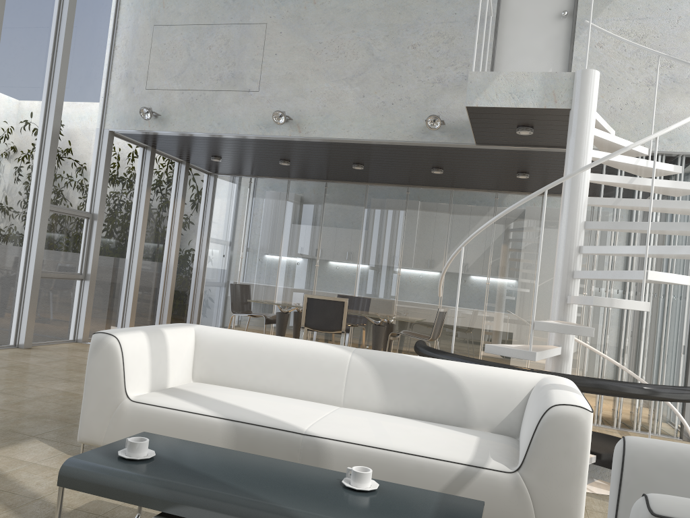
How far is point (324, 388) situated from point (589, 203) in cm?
266

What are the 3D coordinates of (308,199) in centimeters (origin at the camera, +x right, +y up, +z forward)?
(-59, 95, 967)

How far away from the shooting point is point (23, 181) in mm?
6471

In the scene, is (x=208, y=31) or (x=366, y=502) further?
(x=208, y=31)

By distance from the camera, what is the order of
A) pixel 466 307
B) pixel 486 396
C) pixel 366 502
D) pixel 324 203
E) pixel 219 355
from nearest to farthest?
pixel 366 502 → pixel 486 396 → pixel 219 355 → pixel 466 307 → pixel 324 203

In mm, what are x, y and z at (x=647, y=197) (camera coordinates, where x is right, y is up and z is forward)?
(3048, 620, 6013)

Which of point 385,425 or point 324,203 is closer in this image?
point 385,425

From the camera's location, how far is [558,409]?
8.51ft

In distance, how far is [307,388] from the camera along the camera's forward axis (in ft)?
11.9

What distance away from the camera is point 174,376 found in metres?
3.64

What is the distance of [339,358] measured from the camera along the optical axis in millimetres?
3634

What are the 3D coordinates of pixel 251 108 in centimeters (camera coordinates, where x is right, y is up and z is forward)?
(-110, 176, 700)

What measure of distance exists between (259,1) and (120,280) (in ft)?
13.4

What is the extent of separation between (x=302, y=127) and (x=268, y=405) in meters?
4.17

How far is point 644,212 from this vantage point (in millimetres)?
6073

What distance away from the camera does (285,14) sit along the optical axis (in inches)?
274

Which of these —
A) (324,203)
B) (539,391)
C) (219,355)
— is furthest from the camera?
(324,203)

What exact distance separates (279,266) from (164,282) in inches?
71.7

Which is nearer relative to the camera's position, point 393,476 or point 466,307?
point 393,476

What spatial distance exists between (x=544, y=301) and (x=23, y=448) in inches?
277

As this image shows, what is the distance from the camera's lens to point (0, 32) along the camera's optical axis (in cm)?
589

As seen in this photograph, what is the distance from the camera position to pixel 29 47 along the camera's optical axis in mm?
6379

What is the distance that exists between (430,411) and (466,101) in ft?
9.16
